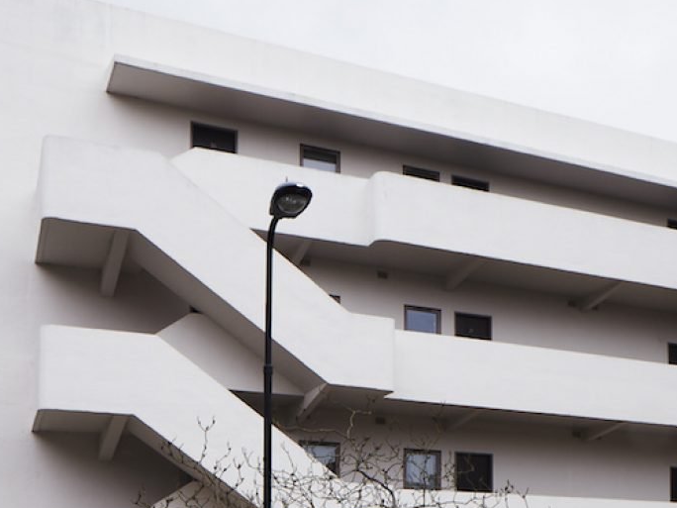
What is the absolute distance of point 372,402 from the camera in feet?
75.3

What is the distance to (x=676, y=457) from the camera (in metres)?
28.1

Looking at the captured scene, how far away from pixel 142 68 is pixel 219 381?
6.05m

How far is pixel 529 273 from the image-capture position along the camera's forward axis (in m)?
25.8

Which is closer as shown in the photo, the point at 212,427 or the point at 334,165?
the point at 212,427

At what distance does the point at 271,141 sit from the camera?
2533 centimetres

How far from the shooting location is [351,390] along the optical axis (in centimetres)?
2186

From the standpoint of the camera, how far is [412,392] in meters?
22.8

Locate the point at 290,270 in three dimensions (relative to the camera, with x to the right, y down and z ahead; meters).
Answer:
(-0.84, 0.30, 21.34)

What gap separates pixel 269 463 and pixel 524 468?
44.5 feet

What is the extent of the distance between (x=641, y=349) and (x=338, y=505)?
11297 millimetres

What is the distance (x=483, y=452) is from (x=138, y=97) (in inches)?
406

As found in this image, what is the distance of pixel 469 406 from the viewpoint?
23578 mm

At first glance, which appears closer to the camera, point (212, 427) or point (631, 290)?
point (212, 427)

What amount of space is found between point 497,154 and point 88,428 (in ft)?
34.9

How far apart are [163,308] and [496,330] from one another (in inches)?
298

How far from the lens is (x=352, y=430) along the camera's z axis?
24.0 meters

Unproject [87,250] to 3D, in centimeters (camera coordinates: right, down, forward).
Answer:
(-449, -5, 2212)

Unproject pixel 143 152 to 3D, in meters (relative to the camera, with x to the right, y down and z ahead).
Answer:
(-3.29, -1.70, 20.87)

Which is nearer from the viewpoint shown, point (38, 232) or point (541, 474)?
point (38, 232)

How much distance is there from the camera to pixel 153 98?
24.3 metres
